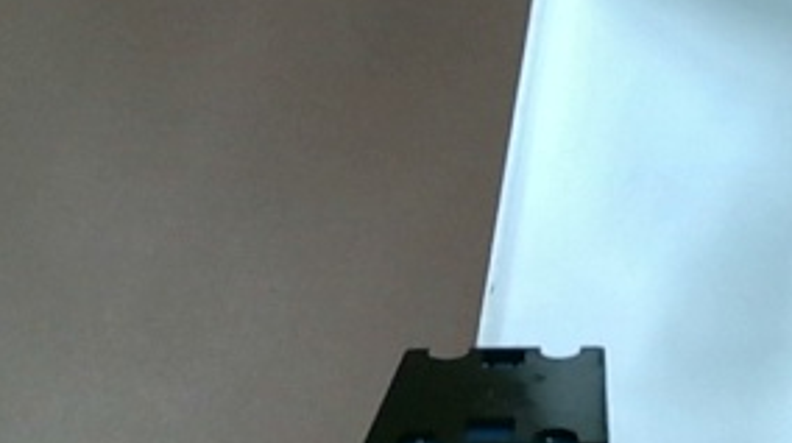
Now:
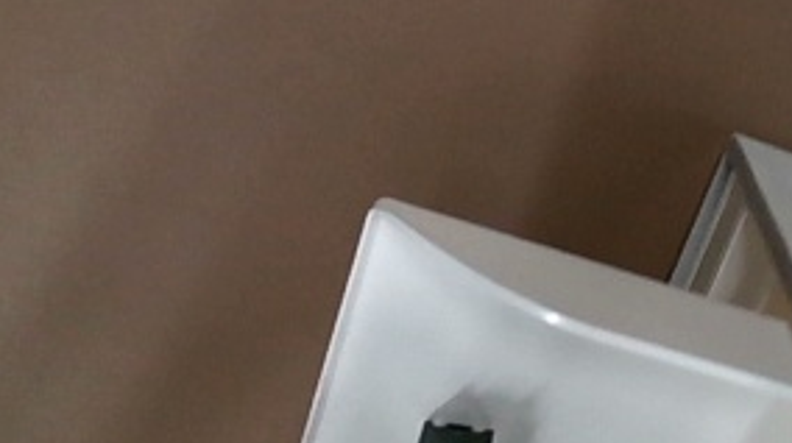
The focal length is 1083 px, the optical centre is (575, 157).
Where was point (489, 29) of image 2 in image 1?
out of view
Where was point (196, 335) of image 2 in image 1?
[272, 353]
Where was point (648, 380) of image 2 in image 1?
out of view
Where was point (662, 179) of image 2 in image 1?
out of view
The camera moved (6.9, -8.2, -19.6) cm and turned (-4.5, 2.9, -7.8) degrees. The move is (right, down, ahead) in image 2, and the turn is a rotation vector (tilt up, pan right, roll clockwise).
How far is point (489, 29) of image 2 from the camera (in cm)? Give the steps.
Match in image 1: out of view, so can't triangulate
Depth by eye ≈ 60.5 cm
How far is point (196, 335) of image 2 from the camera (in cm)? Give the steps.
Match in image 1: (272, 353)
Lens distortion: small
With the camera's turn undone = (272, 353) rotated by (4.5, -2.9, 7.8) degrees = (197, 222)
Parallax in y = 222 − 335 = -113 px
Pixels from centre = 222 − 157 = 65 px
Depth = (focal length × move down − pixels from centre × move ahead) ÷ parallax = (1083 × (-8.2) − 65 × (-19.6)) ÷ (-113) = (-8880.6 − (-1274)) ÷ (-113) = -7606.6 ÷ (-113) = 67.3 cm
